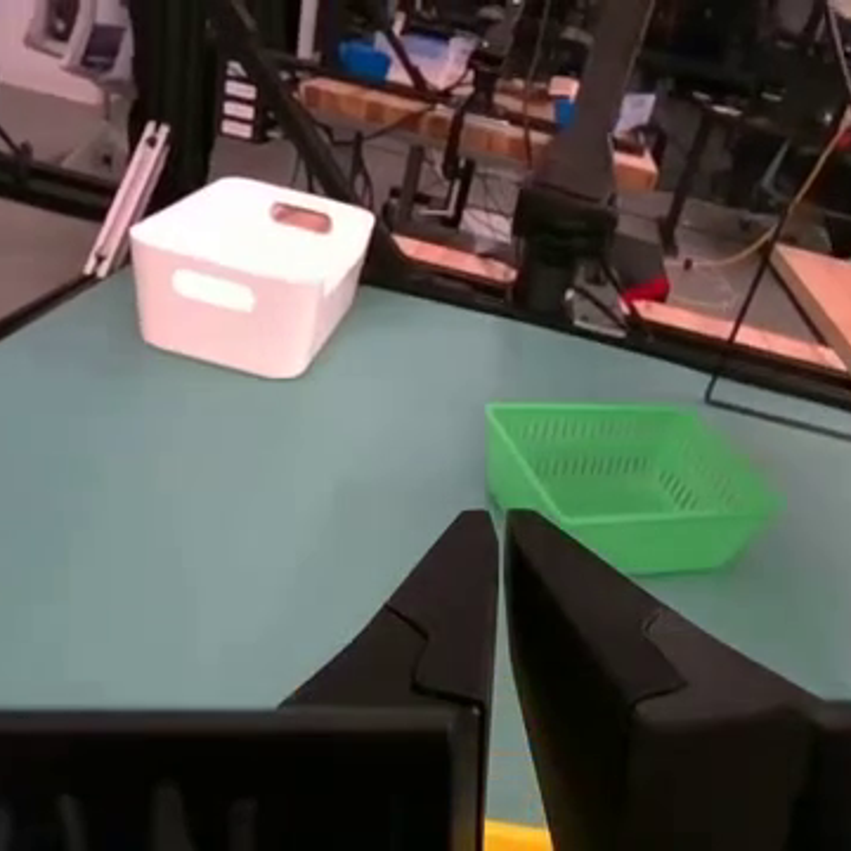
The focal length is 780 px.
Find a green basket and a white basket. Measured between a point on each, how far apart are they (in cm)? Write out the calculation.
Green basket: at (632, 476), depth ≈ 52.8 cm
White basket: at (235, 263), depth ≈ 51.2 cm
Gap in the image plane ≈ 30.2 cm
Depth gap = 52.8 − 51.2 = 1.6 cm
Total distance = √(gap in the image plane² + depth gap²) = √(30.2² + 1.6²) = 30.2 cm
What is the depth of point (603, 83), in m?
0.65
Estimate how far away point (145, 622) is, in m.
0.35
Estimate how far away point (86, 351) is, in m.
0.53
